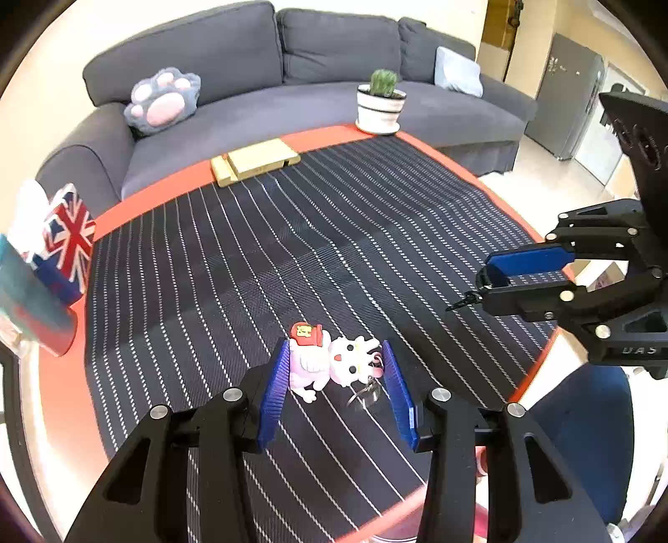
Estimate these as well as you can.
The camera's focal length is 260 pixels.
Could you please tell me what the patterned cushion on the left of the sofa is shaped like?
An animal's paw
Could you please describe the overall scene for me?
The view looks across a round table in a living room, with a striped mat covering most of the tabletop and small pink figures between the gripper's jaws. A cushioned sofa stands behind the table, and another black robot arm reaches in from the right. A refrigerator is visible in the background.
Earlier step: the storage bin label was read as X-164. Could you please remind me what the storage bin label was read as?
The storage bin label was read as X-164.
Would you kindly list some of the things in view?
I can see a sofa, cushions, a potted cactus, a striped mat, small pink figures, a yellow object, a Union Jack patterned item and a robot arm.
does the red hat at <306, 335> exceed 6.9cm in distance from the camera
Yes
